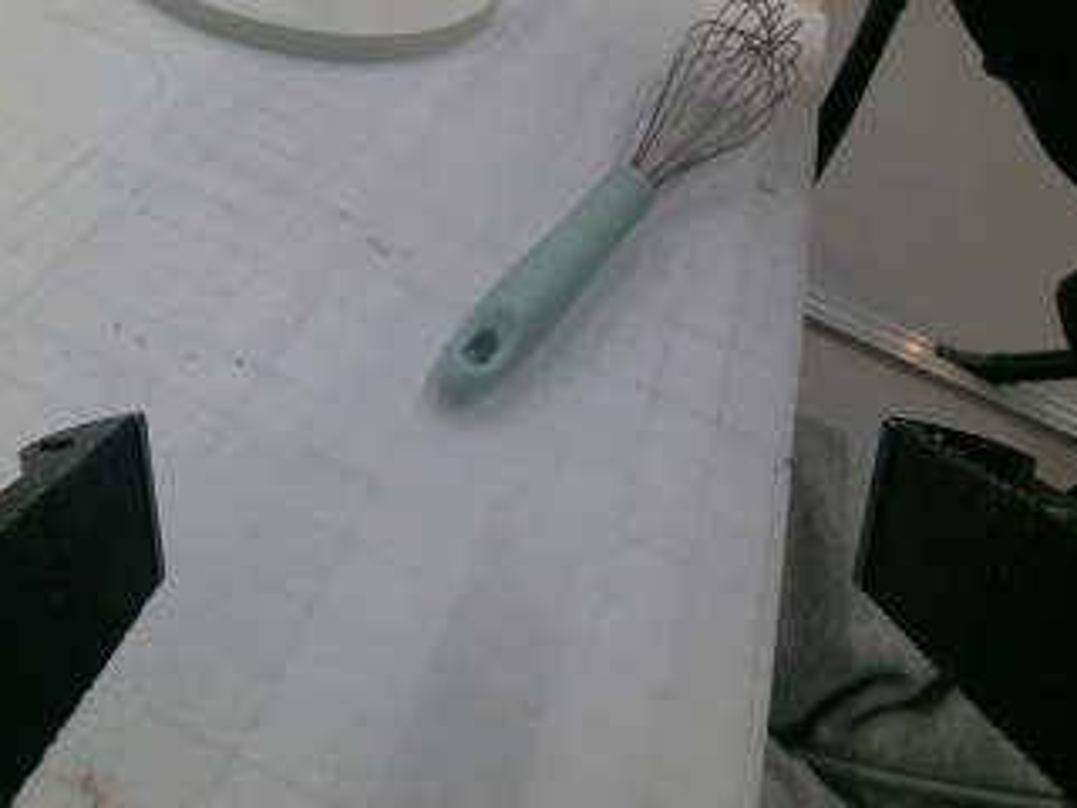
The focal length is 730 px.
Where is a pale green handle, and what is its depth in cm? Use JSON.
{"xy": [516, 314], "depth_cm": 23.5}
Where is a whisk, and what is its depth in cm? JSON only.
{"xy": [735, 75], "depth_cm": 41.7}
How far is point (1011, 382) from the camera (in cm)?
126.1
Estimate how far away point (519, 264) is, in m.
0.253
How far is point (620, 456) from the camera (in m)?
0.238
